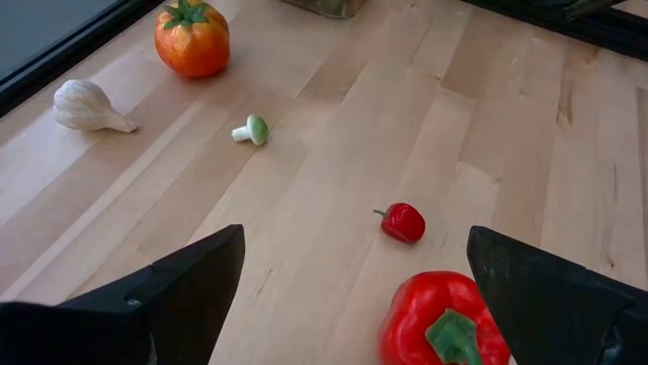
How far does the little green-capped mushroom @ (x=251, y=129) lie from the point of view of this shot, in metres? That's 0.313 m.
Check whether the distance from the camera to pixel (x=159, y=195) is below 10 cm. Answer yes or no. No
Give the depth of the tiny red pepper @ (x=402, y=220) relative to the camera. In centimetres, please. It's about 27.6 cm away.
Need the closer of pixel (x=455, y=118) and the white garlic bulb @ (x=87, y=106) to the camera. It's the white garlic bulb @ (x=87, y=106).
